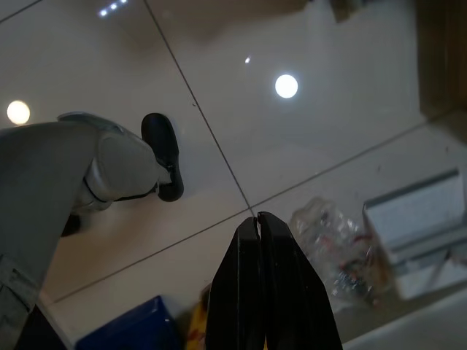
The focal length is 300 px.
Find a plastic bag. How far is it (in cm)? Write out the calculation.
Location: (338, 248)
Opposite edges: (313, 199), (368, 304)
Span in the image = sqrt((368 - 313)^2 + (304 - 199)^2) = 119 px
True span ≈ 27.2 cm
Distance = focal length * true span / span in the image = 300 * 27.2 / 119 = 68.6 cm
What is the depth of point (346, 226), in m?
0.683
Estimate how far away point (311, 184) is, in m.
0.674
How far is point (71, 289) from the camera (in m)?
0.723
